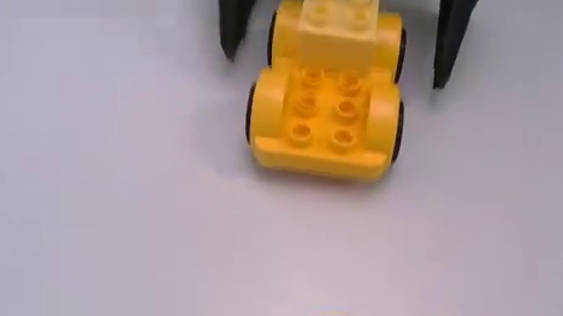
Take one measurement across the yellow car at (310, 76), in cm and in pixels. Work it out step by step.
Physical size ≈ 5.3 cm
Opposite edges: (264, 70), (397, 88)
Size in pixels = √((397 − 264)² + (88 − 70)²) = 134 px
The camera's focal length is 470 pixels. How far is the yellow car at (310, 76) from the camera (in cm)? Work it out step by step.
Distance = focal length × physical size ÷ size in pixels = 470 × 5.3 ÷ 134 = 18.6 cm
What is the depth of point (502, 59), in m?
0.252
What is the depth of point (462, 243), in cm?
18.7
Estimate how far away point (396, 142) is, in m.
0.184
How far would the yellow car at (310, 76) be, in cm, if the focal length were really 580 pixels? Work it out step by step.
Distance = focal length × physical size ÷ size in pixels = 580 × 5.3 ÷ 134 = 22.9 cm
